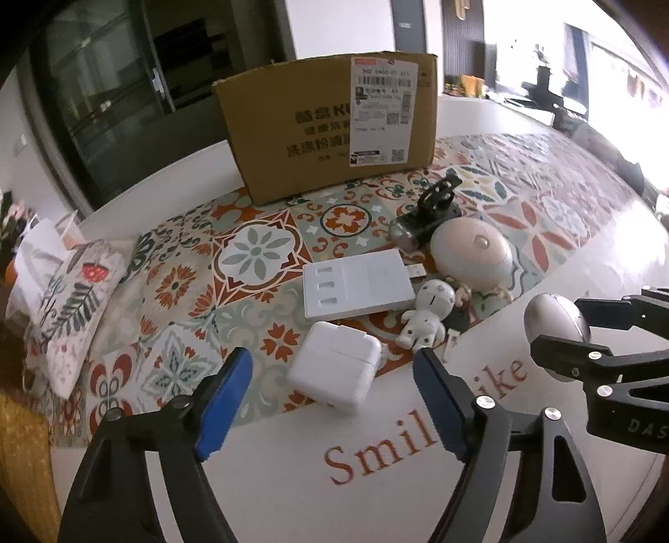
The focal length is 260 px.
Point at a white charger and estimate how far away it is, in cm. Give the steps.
Position in the image: (335, 364)
Endpoints: (318, 401), (352, 328)
Size in the image = √((352 − 318)² + (401 − 328)²) = 81 px
Actual size ≈ 4.5 cm
Distance from the camera = focal length × actual size / size in the image = 260 × 4.5 / 81 = 14.4 cm
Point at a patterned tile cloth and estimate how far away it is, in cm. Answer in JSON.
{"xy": [212, 281], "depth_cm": 22.1}
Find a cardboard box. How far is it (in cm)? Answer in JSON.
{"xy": [287, 114], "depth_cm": 20.5}
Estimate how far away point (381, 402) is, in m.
0.143
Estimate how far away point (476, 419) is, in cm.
6.5
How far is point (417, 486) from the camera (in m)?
0.108
